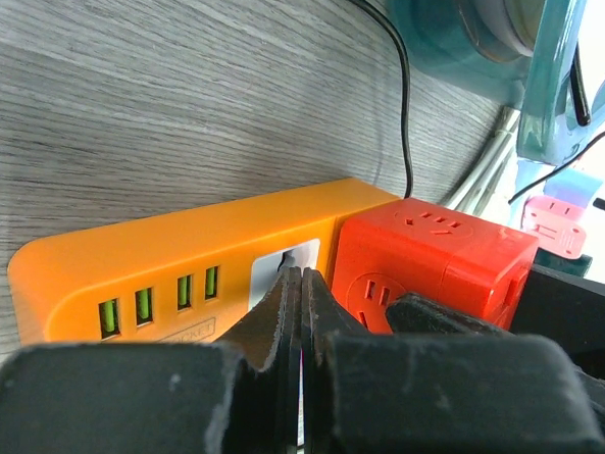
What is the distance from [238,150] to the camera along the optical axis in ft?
0.494

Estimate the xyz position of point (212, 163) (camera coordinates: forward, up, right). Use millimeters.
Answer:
(145, 23, -32)

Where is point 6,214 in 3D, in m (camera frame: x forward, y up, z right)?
(0.105, 0.003, -0.078)

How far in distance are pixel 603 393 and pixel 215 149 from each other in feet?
0.449

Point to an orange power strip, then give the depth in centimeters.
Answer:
(174, 261), 10.8 centimeters

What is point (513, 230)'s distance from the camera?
0.160 meters

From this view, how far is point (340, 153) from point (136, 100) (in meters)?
0.103

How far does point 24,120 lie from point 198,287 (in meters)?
0.061

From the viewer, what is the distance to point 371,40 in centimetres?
18.1

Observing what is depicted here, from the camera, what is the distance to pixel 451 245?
0.463 feet

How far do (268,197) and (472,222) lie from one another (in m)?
0.085

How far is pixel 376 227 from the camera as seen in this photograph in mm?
153

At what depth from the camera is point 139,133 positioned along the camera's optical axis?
0.122 meters

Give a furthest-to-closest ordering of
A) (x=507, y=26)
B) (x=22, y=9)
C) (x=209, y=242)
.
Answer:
(x=507, y=26) → (x=209, y=242) → (x=22, y=9)

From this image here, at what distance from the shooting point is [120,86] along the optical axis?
4.44 inches

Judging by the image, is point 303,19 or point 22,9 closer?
point 22,9

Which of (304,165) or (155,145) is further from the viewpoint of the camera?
(304,165)

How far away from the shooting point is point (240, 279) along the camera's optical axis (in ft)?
0.420
